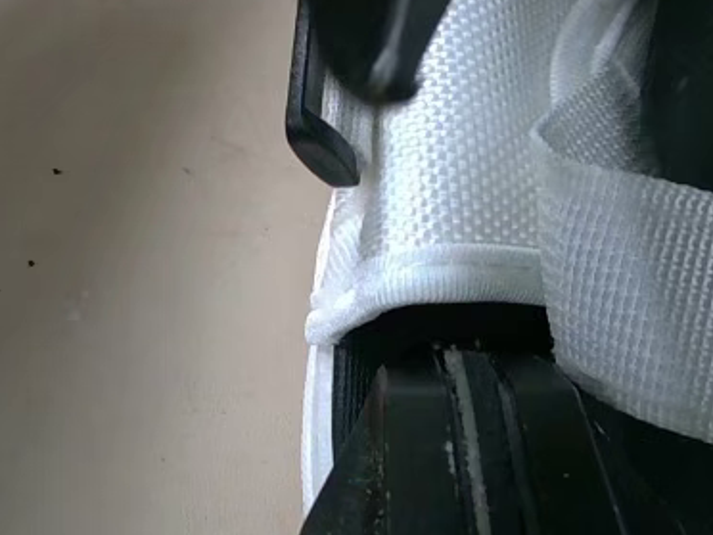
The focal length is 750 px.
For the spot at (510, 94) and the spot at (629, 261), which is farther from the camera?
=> The spot at (510, 94) is deeper.
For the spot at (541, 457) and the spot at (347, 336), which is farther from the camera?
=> The spot at (347, 336) is deeper.
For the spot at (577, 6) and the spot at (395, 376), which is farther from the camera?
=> The spot at (577, 6) is deeper.
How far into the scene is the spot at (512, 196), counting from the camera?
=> Around 9.2 centimetres.
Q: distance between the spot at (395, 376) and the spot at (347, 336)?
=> Close to 2.0 centimetres.
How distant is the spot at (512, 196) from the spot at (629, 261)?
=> Roughly 1.9 centimetres in a straight line.
